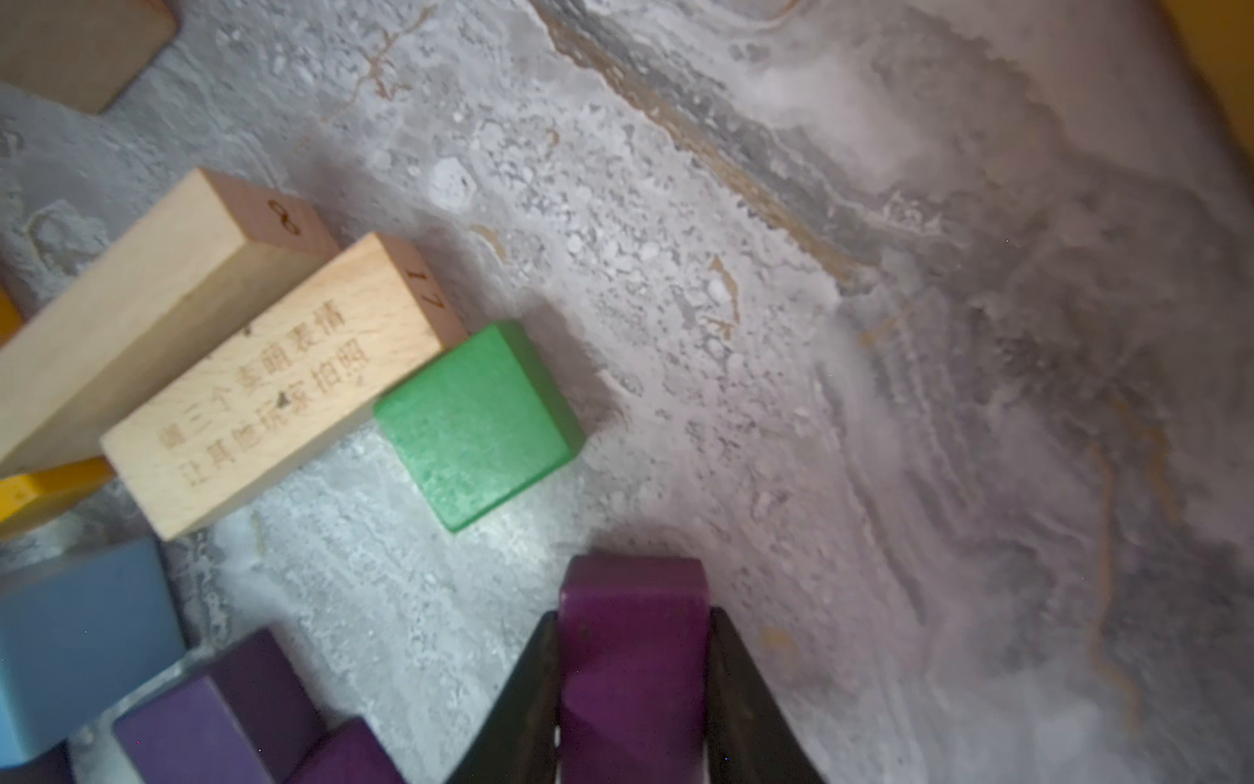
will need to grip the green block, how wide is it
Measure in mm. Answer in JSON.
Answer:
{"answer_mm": 33}
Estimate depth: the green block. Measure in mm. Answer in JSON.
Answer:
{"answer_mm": 85}
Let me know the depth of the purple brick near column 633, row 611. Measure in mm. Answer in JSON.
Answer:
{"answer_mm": 85}
